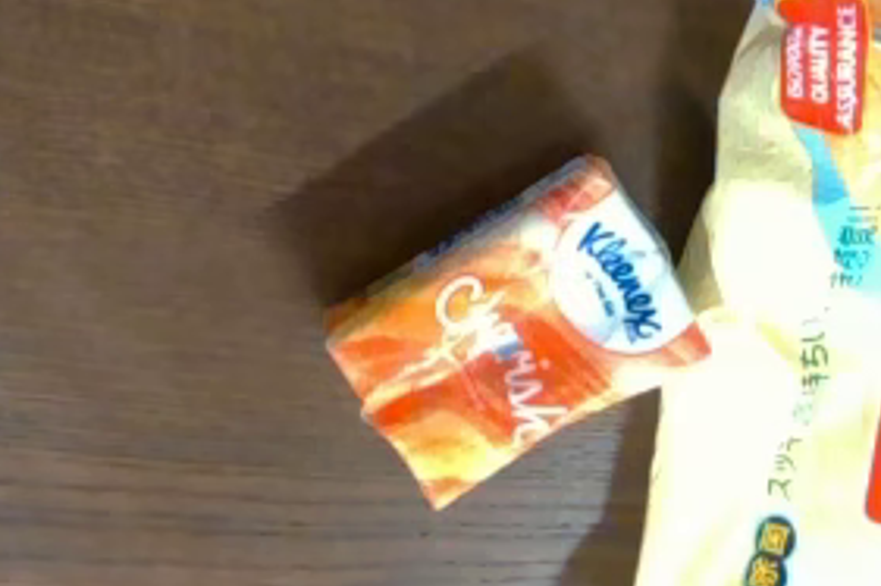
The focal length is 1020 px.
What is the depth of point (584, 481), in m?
0.268
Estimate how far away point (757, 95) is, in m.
0.218
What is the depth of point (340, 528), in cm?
26.7
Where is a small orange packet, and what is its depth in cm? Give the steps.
Location: (531, 321)
Edge pixels: (364, 416), (663, 245)
Span in the image = √((663 - 364)² + (416 - 245)²) = 344 px
Physical span ≈ 7.7 cm
Depth = focal length · physical span / span in the image = 1020 · 7.7 / 344 = 22.8 cm
